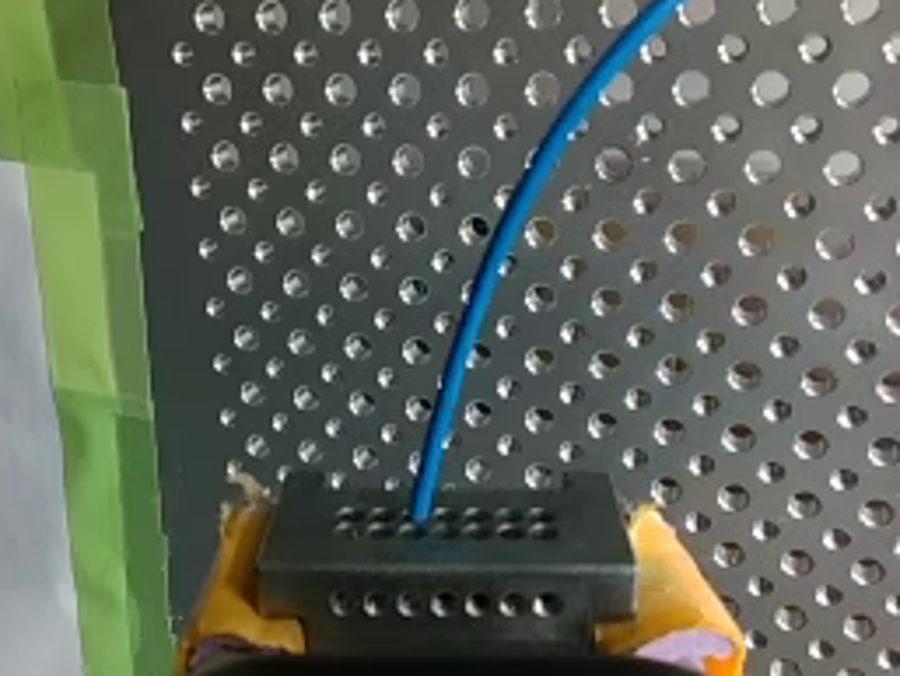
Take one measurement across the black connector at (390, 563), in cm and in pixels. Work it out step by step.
Physical size ≈ 4.4 cm
Edges: (260, 563), (632, 563)
Size in the image = 632 - 260 = 372 px
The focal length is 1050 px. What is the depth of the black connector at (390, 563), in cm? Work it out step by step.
Distance = focal length × physical size / size in the image = 1050 × 4.4 / 372 = 12.4 cm
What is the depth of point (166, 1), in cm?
31.5
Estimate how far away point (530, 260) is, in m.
0.313
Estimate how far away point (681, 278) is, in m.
0.302
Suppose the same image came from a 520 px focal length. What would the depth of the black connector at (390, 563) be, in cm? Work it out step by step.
Distance = focal length × physical size / size in the image = 520 × 4.4 / 372 = 6.2 cm
